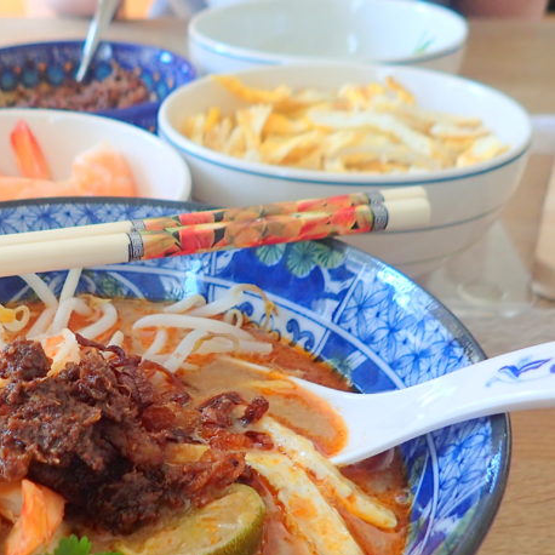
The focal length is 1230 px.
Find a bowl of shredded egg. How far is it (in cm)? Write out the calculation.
Location: (354, 146)
Edge pixels: (161, 116), (521, 167)
Size in pixels = √((521 - 161)² + (167 - 116)²) = 364 px
Actual size ≈ 12.4 cm
Depth = focal length · actual size / size in pixels = 1230 · 12.4 / 364 = 41.9 cm
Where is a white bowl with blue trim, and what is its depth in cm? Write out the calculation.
Location: (445, 187)
Edge pixels: (158, 129), (521, 176)
Size in pixels = √((521 - 158)² + (176 - 129)²) = 366 px
Actual size ≈ 11.5 cm
Depth = focal length · actual size / size in pixels = 1230 · 11.5 / 366 = 38.6 cm
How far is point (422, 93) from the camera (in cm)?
45.6
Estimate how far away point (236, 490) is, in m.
0.286
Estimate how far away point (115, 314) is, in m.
0.343
